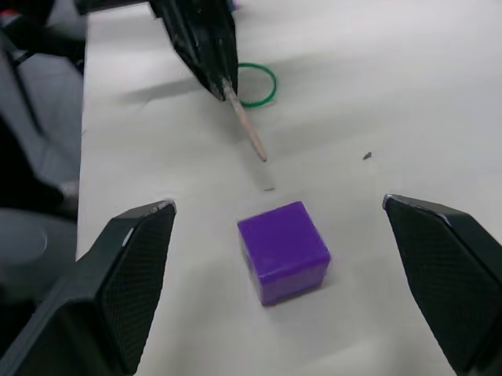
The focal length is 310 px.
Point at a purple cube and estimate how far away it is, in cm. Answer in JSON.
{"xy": [286, 254], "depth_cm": 10.8}
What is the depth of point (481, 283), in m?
0.06
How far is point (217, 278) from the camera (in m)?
0.13
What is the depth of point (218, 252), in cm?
13.4
